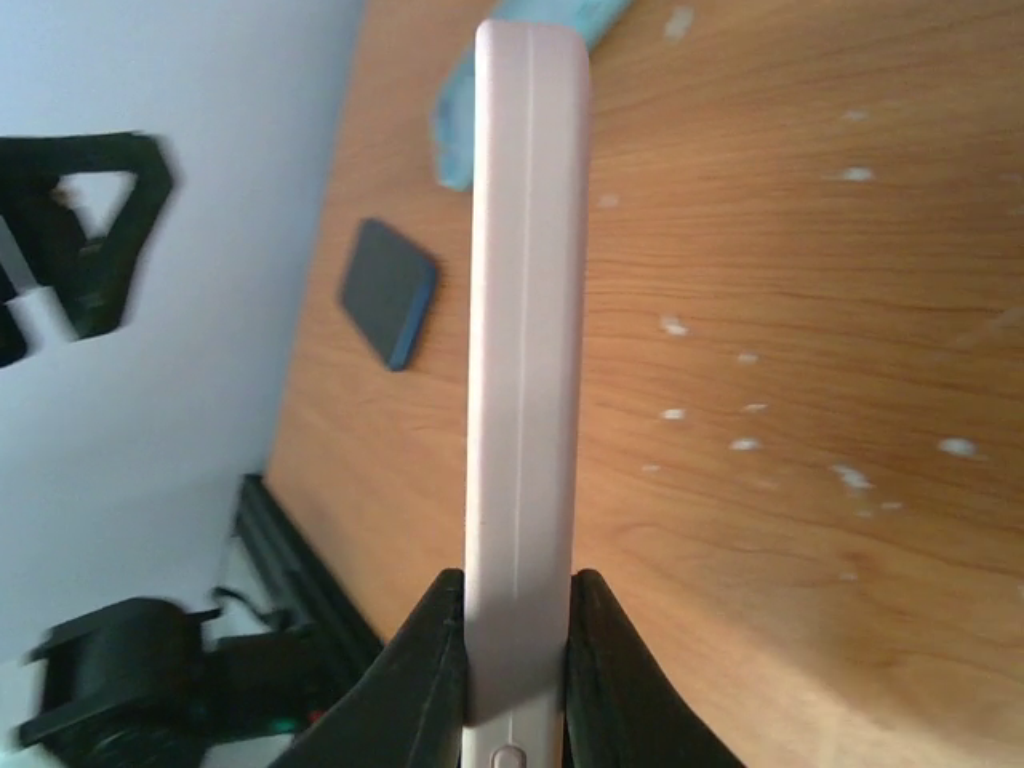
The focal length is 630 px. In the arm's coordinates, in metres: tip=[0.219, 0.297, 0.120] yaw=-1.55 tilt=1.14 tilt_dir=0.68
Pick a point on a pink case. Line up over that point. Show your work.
Pink case: pixel (525, 320)
Spot straight below the gripper: (872, 588)
Offset right in the image: about 0.036 m (as if seen from straight overhead; perspective puts the point's pixel left of the landing spot)
Offset up in the image: about 0.026 m
Image right, in the arm's axes = (cos(yaw), sin(yaw)) = (cos(-1.55), sin(-1.55)) = (0.021, -1.000)
Image up, in the arm's axes = (-sin(yaw), cos(yaw)) = (1.000, 0.021)
Move = offset right * image right + offset up * image up = 0.036 * (0.021, -1.000) + 0.026 * (1.000, 0.021) = (0.027, -0.035) m
Goal = tip + move = (0.219, 0.297) + (0.027, -0.035) = (0.246, 0.262) m
Length of the move = sqrt(0.027^2 + (-0.035)^2) = 0.044 m
Lined up already (within 0.02 m)? 0.044 >= 0.02, so no
